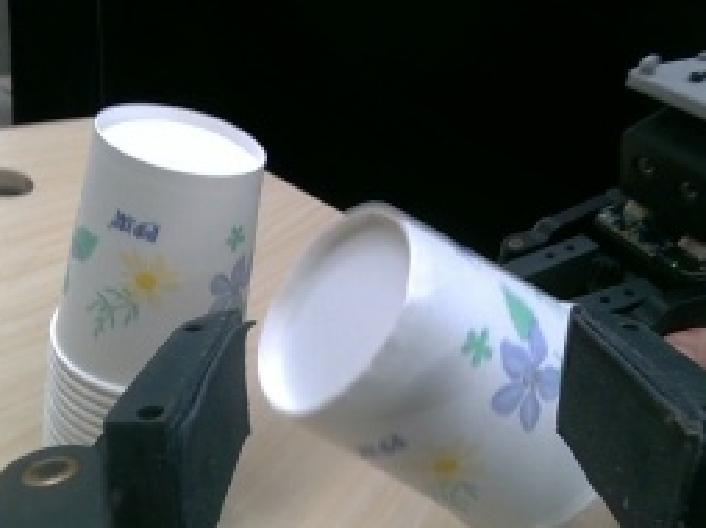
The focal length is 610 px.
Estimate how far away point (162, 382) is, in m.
0.08
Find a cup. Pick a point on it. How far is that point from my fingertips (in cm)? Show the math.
Where the fingertips would meet: at (399, 354), depth ≈ 11.4 cm
Cup: at (165, 226), depth ≈ 17.9 cm
Forward = object depth - fingertip depth = 17.9 - 11.4 = 6.5 cm
Right of the fingertips ≈ -6.4 cm
Down from the fingertips ≈ -3.4 cm
Distance = √(forward² + right² + down²) = √(6.5² + (-6.4)² + (-3.4)²) = 9.7 cm
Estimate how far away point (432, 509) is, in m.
0.34
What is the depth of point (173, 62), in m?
1.27
